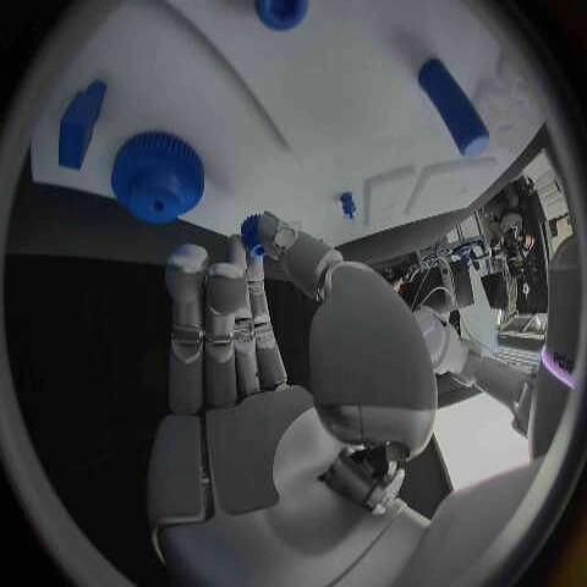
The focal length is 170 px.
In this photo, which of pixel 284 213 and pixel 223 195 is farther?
pixel 284 213

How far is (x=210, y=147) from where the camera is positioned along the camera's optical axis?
77 mm

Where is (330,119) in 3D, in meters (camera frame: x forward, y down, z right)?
(0.068, -0.075, 0.023)

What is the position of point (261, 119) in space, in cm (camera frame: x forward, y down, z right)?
(6.9, -7.5, -1.5)

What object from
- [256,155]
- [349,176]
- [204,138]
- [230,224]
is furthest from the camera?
[230,224]

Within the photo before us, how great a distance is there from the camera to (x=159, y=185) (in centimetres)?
6.5

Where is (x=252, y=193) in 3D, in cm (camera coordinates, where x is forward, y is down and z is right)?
(12.9, -6.8, -3.1)

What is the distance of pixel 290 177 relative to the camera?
0.120 metres

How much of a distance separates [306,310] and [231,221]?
5.068 feet

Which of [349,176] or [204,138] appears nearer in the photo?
[204,138]

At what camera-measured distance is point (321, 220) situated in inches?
7.99

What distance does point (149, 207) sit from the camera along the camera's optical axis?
73mm

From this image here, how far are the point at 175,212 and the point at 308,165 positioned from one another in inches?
3.83

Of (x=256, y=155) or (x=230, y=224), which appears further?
(x=230, y=224)

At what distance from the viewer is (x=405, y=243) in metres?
0.407

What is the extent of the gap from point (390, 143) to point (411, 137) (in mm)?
19

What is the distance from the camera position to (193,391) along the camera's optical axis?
0.068 metres

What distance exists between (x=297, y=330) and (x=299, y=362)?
0.216 meters

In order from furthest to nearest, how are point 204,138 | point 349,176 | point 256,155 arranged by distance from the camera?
point 349,176 → point 256,155 → point 204,138

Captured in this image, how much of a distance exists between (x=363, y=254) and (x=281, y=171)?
40.7 centimetres

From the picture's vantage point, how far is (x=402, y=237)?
34.8cm

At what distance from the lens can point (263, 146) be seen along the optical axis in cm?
8.7

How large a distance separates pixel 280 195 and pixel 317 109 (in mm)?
79
